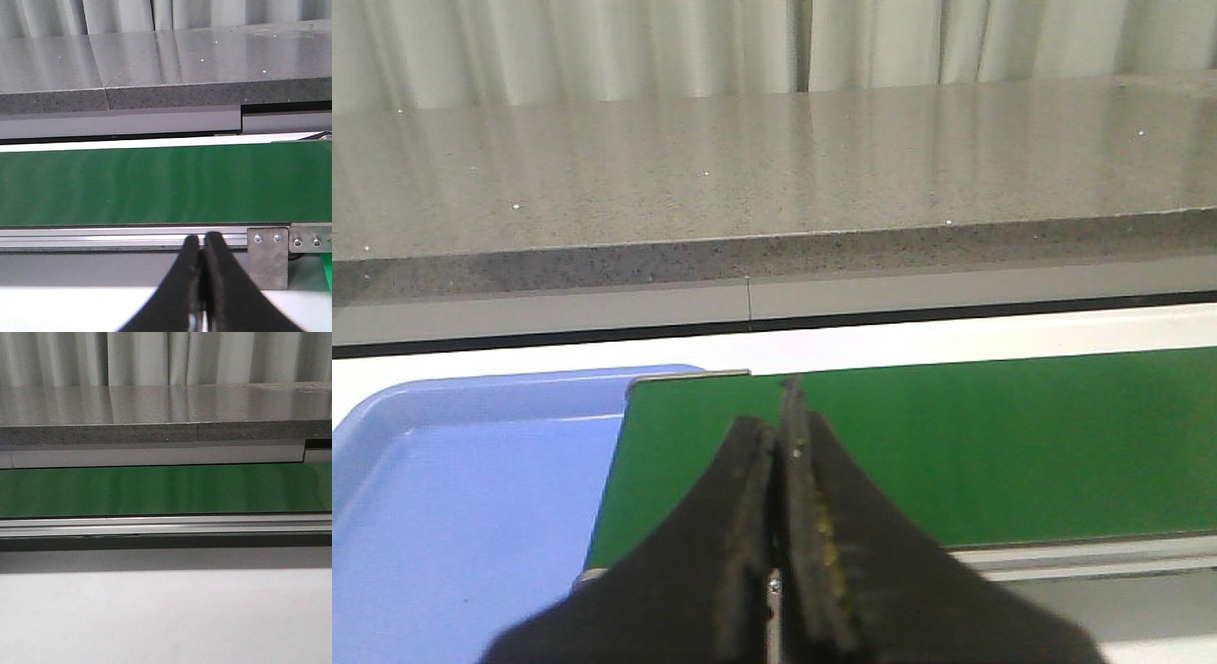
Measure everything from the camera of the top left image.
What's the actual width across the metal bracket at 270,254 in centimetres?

About 3.2 cm.

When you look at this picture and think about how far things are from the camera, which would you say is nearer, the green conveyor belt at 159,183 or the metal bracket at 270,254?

The metal bracket is closer.

